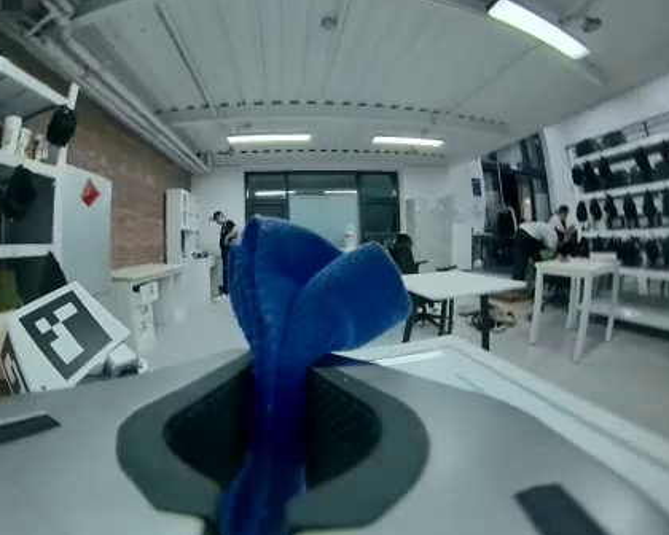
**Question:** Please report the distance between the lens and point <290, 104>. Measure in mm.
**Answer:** 2702

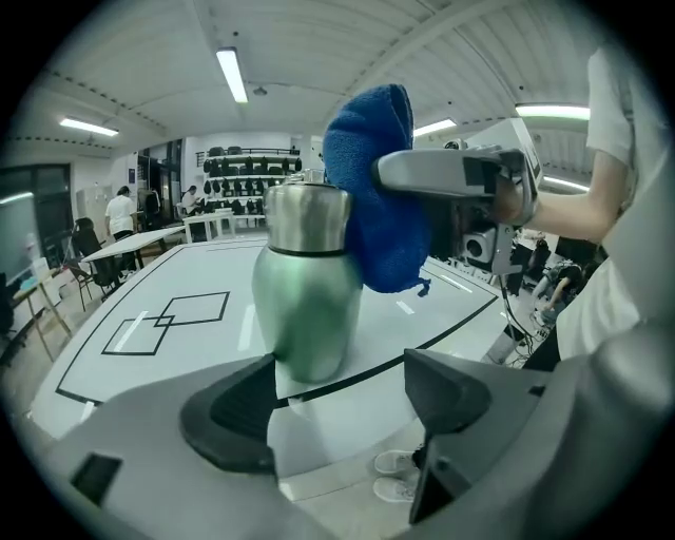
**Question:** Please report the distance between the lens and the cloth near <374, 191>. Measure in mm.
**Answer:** 111

